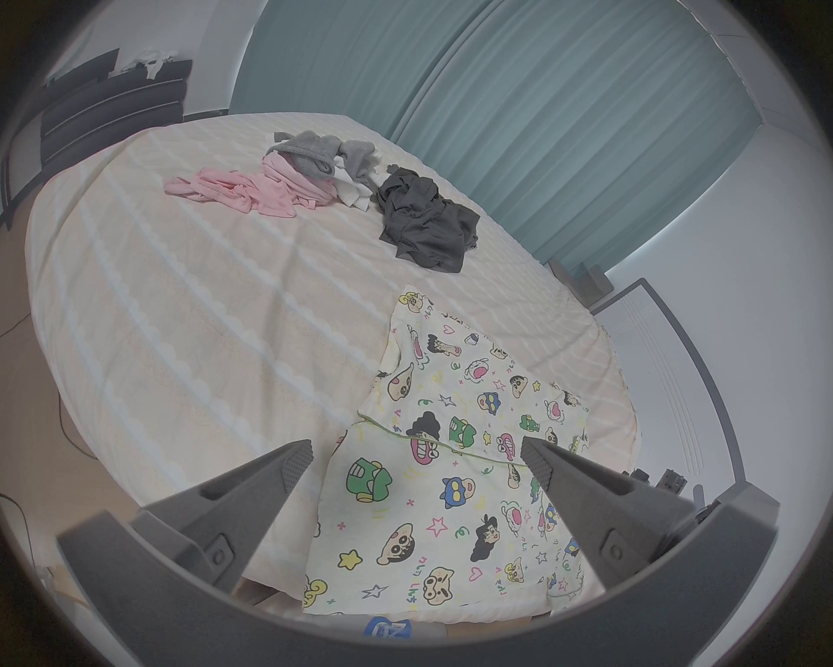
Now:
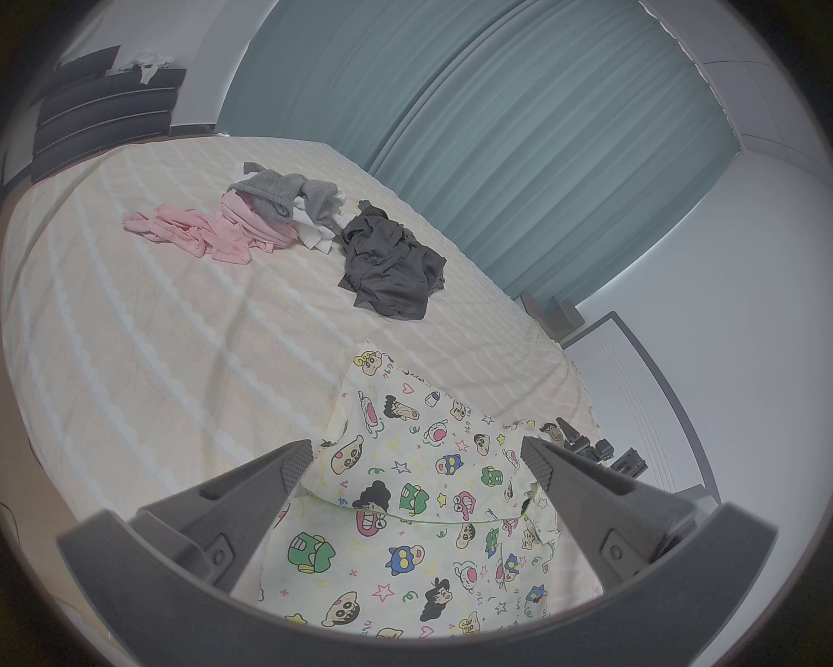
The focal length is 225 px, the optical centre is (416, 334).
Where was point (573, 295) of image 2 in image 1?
[601, 262]
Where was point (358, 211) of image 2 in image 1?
[389, 173]
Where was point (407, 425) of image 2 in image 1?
[449, 361]
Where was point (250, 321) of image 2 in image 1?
[302, 266]
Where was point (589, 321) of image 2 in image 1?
[618, 287]
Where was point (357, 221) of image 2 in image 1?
[392, 179]
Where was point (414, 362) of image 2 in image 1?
[456, 309]
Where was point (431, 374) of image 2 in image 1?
[471, 320]
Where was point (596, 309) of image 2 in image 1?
[625, 276]
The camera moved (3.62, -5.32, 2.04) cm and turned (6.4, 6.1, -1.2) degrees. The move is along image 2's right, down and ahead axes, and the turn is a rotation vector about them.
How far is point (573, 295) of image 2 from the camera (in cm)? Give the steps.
Same point in image 1: (601, 262)
Lens distortion: too large to triangulate
Estimated depth ≈ 150.8 cm
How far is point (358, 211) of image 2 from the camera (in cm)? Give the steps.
Same point in image 1: (389, 173)
Lens distortion: too large to triangulate
Estimated depth ≈ 67.4 cm
